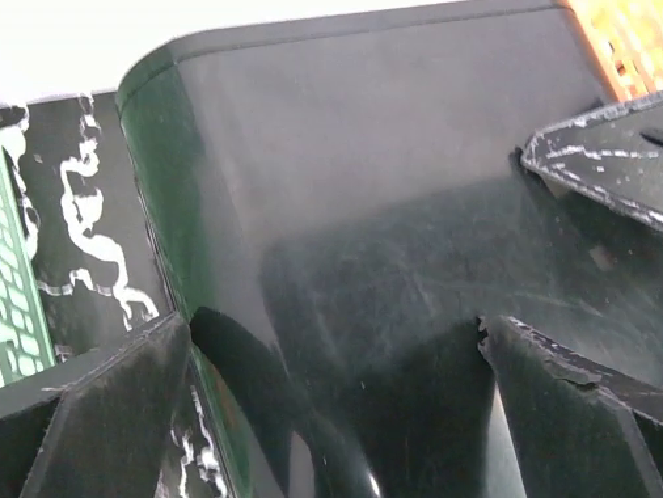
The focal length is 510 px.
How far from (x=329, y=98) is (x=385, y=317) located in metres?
0.070

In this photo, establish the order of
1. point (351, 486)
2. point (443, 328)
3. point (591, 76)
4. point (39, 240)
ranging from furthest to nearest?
point (39, 240)
point (591, 76)
point (443, 328)
point (351, 486)

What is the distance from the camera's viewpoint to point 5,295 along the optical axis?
0.237m

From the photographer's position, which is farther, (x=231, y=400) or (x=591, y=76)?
(x=591, y=76)

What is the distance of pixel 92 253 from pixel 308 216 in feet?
0.691

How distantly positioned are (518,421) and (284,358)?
62mm

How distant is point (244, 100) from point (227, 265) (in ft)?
0.165

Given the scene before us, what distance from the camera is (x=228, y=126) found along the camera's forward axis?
150 millimetres

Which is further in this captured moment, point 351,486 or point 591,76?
point 591,76

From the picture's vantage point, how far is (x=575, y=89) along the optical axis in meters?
0.190

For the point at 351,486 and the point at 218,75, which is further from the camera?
the point at 218,75

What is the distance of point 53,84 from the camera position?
0.321m

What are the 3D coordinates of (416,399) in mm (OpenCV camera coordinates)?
(23, 41, 139)

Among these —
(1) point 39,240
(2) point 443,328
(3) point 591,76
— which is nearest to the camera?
(2) point 443,328

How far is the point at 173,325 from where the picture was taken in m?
0.137

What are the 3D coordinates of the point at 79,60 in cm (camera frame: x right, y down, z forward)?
(-14.9, -11.1, 30.9)

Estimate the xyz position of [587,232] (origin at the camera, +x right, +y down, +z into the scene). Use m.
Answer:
(0.088, -0.006, 0.172)

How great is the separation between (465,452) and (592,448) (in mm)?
54

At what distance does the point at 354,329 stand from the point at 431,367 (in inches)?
0.98

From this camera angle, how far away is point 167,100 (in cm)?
15.5

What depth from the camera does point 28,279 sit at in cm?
28.7

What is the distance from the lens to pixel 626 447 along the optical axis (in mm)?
78

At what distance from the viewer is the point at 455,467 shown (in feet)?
0.446
